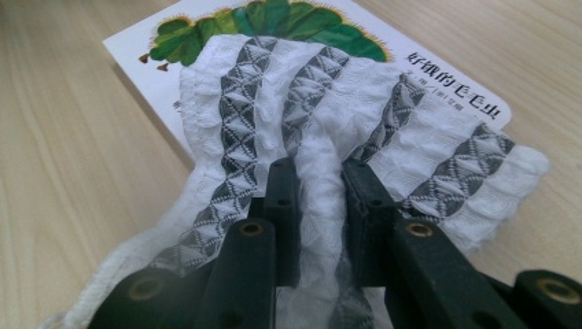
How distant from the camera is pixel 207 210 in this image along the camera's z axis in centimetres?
9.5

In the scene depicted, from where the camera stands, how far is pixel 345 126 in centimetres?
10.0

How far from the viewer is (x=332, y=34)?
6.34 inches

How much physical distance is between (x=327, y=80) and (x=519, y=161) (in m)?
0.069

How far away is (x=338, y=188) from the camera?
3.45 inches

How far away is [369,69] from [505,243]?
8.8cm

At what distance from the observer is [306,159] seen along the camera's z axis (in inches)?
3.67

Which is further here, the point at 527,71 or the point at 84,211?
the point at 527,71

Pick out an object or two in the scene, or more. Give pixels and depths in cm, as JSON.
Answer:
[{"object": "patterned cloth", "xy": [309, 129], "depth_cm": 9.9}]

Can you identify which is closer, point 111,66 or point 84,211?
point 84,211

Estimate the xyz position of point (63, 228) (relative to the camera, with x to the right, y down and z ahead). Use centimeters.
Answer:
(-10.1, 2.9, 13.2)

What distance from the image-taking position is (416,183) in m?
0.096

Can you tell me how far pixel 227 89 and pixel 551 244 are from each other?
139 mm

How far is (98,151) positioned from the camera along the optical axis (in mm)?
151

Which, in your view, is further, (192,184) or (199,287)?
(192,184)

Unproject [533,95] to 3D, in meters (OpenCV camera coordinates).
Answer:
(0.124, -0.035, 0.152)

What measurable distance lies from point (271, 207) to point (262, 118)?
0.041 meters

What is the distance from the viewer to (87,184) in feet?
0.466
